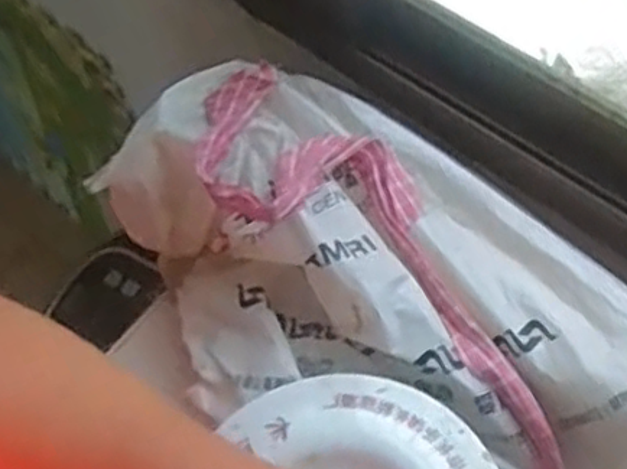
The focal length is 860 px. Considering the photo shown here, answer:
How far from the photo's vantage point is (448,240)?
56.5cm

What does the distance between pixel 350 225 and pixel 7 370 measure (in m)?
0.280

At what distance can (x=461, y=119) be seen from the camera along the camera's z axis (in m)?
0.656

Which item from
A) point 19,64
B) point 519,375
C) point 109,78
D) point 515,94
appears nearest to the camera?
point 519,375

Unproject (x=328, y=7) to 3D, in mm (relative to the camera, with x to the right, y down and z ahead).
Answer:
(12, -170, 665)

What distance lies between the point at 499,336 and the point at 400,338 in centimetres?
6.3

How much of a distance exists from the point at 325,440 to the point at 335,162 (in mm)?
202

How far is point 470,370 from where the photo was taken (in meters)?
0.530

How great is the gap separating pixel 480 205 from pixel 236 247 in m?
0.171

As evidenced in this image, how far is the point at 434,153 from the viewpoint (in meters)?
0.614

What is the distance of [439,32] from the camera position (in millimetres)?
632

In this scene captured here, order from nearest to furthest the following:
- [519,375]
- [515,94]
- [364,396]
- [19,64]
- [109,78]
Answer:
[364,396], [519,375], [515,94], [109,78], [19,64]

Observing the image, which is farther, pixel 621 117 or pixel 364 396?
pixel 621 117

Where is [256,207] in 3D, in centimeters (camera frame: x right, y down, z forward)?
(-3.4, -1.6, 52.6)

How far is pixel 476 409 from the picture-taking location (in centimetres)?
53.0

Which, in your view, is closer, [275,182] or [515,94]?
[275,182]

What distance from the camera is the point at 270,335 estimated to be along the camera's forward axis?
560mm

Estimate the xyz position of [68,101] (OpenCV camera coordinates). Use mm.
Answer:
(-360, -194, 1306)

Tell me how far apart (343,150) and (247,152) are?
0.207 ft

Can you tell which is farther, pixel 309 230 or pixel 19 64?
pixel 19 64

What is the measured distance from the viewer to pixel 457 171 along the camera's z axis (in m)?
0.609

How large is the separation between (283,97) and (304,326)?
0.525 feet

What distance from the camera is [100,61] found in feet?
3.461
